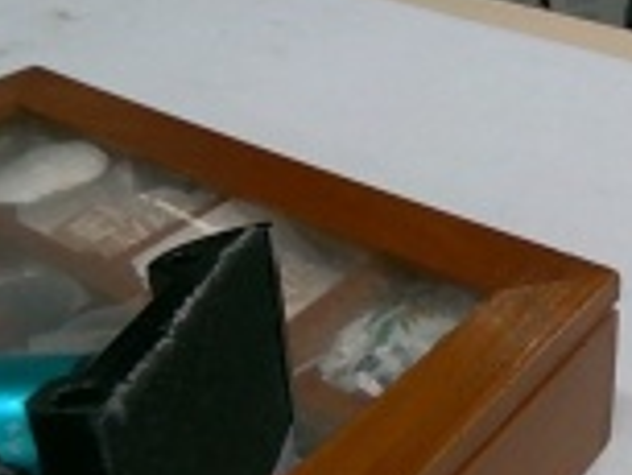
How far away does the box seen at (452, 431) sit from the point where this was shot in cm?
The box seen at (452, 431) appears at a camera distance of 18.4 cm.
The spot at (109, 435) from the box seen at (452, 431), distance in cm?
Taking depth into account, the spot at (109, 435) and the box seen at (452, 431) are 12.1 cm apart.
Which one is closer up, the spot at (394, 258) or the spot at (316, 419)?
Out of the spot at (394, 258) and the spot at (316, 419), closest to the camera is the spot at (316, 419).
Give me the depth of the spot at (340, 134). (Unit: cm)
Along the camera's viewing axis, the spot at (340, 134) is 43.6 cm out.
Is the spot at (357, 423) farther from the camera than the spot at (109, 435), or is it the other way around?
Between the spot at (357, 423) and the spot at (109, 435), the more distant from the lens is the spot at (357, 423).
Say whether the spot at (332, 266) sits closer to the lens than the spot at (460, 14) does. True or false?
true
